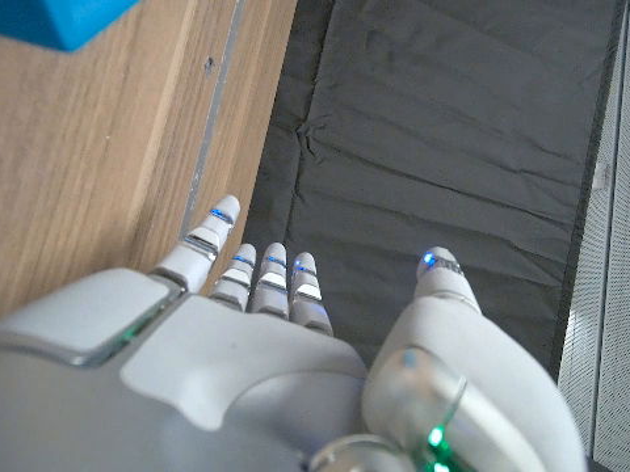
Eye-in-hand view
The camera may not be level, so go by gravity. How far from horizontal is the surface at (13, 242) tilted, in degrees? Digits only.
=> 0
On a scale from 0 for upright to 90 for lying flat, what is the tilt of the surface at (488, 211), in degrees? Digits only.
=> 5
